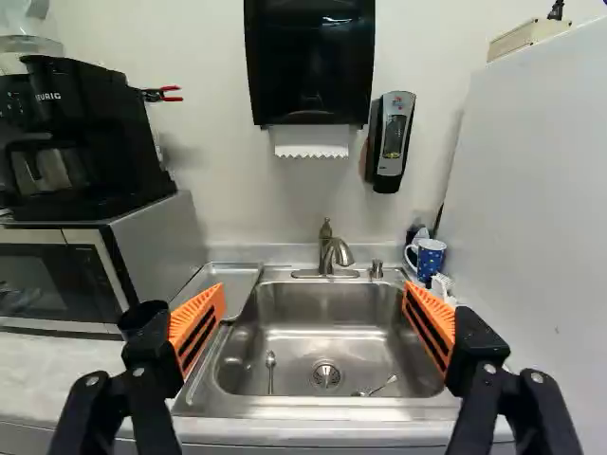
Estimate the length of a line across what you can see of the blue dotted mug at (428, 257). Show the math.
Physical size ≈ 12.7 cm
Endpoints: (417, 240), (438, 271)
Size in the image = sqrt((438 - 417)^2 + (271 - 240)^2) = 37 px
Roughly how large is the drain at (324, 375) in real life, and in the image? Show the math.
Physical size ≈ 8.9 cm
Endpoints: (313, 370), (339, 382)
Size in the image = sqrt((339 - 313)^2 + (382 - 370)^2) = 29 px
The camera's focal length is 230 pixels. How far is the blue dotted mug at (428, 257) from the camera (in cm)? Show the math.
Distance = focal length * physical size / size in the image = 230 * 12.7 / 37 = 78.9 cm
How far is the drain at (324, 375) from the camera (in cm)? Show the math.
Distance = focal length * physical size / size in the image = 230 * 8.9 / 29 = 70.6 cm
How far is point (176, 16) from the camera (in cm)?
64.8
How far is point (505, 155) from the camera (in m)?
0.529
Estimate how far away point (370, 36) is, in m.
0.494
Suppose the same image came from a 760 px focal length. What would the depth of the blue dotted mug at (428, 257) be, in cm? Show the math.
Distance = focal length * physical size / size in the image = 760 * 12.7 / 37 = 260.9 cm
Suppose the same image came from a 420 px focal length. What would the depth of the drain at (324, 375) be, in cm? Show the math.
Distance = focal length * physical size / size in the image = 420 * 8.9 / 29 = 128.9 cm
